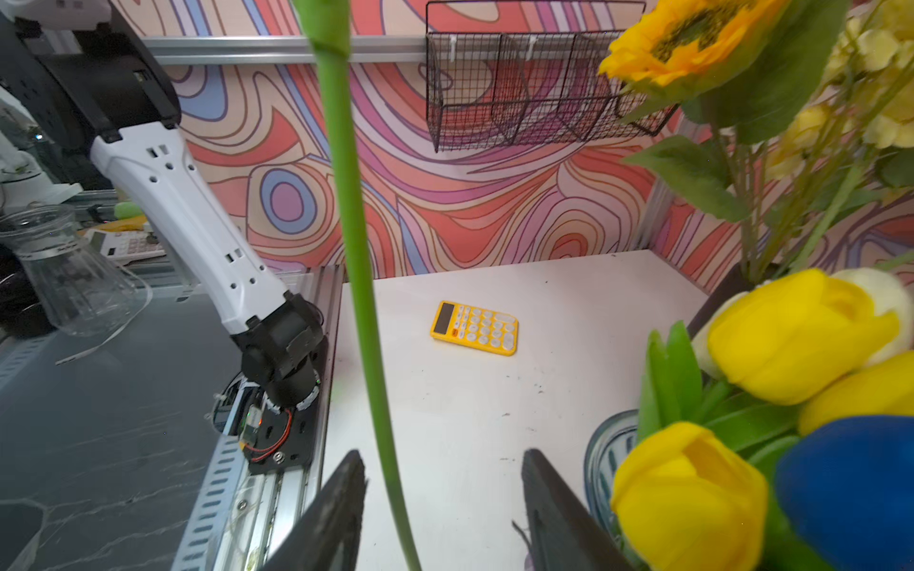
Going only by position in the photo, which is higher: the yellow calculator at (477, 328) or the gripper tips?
the yellow calculator at (477, 328)
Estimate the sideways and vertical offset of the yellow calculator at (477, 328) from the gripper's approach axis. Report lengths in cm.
5.7 cm to the right, then 21.3 cm down
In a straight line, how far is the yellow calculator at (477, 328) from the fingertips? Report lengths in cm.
~44.8 cm
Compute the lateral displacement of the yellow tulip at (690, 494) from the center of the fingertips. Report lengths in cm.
6.3 cm to the right
